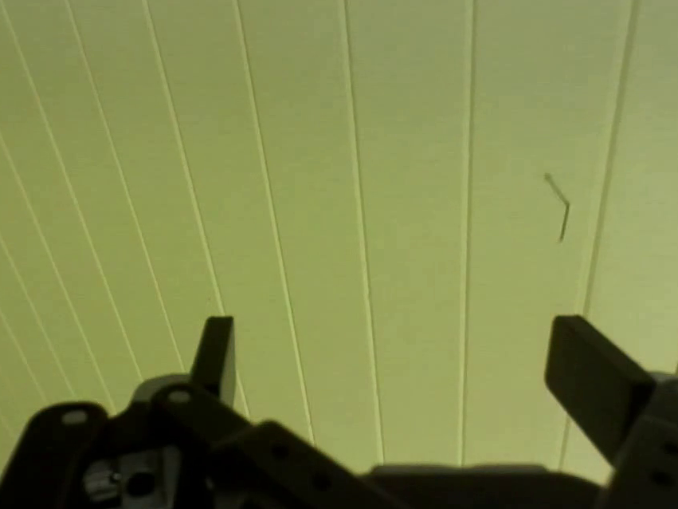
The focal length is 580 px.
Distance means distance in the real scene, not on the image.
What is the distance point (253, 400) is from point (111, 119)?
0.333 metres

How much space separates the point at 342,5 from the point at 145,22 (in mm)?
172

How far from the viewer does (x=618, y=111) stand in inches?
14.20

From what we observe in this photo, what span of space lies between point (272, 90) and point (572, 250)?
0.802 feet

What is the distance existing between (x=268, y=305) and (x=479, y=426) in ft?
0.720

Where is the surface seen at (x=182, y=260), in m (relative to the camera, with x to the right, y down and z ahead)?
(-0.160, 0.006, 0.582)

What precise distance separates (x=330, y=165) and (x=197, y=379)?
354mm

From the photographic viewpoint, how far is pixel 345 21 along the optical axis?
397 mm

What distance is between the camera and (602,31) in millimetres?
342

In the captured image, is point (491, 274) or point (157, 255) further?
point (157, 255)

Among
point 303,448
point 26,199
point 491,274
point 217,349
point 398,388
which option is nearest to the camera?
point 303,448

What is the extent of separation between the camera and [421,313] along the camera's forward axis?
494 millimetres

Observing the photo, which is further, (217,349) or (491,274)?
(491,274)

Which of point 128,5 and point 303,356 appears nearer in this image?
point 128,5

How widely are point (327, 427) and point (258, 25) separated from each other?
1.310ft

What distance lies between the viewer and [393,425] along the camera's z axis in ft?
1.871

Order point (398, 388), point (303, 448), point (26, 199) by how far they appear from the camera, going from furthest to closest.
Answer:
point (26, 199) > point (398, 388) > point (303, 448)

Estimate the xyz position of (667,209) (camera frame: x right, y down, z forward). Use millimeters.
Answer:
(200, -27, 380)

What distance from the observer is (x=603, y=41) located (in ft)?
1.130

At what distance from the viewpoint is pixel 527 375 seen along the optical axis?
0.481 m

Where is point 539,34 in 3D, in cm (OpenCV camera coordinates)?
(11.6, -12.8, 35.4)

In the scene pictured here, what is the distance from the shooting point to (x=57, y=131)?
56.0 centimetres

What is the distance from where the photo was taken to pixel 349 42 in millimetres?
404
